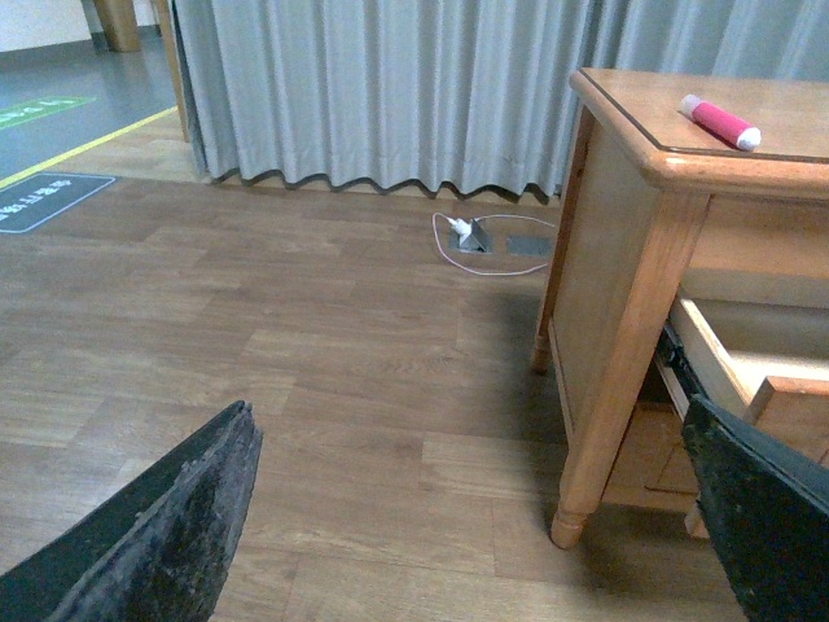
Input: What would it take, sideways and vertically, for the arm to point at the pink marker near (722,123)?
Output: right: 22.8 cm and up: 0.2 cm
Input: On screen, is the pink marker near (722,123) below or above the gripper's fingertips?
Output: above
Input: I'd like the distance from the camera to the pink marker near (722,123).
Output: 39.2 cm
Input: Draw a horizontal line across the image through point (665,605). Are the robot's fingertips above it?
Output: yes
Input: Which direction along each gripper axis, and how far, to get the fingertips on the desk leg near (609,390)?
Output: right: 18.1 cm, down: 24.1 cm and forward: 32.0 cm
